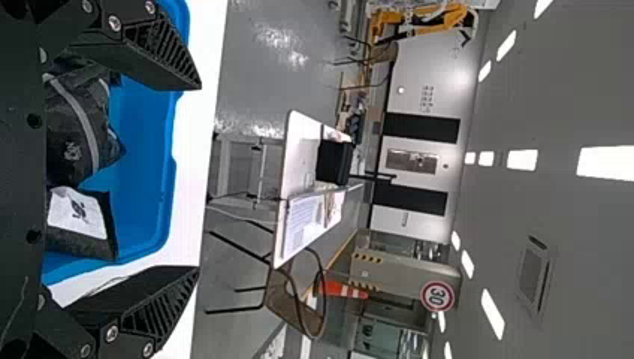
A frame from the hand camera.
which of point <123, 139> and point <561, 72> does the camera see from farther away
Answer: point <561, 72>
Find a dark packet. Give the pixel, then the depth in centimeters.
Answer: <75, 127>, 31 cm
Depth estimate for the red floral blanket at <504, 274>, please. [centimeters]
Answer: Red floral blanket not visible.
Along the viewing direction, how far away is the labelled packet at <82, 220>? [centimeters]
Answer: 32
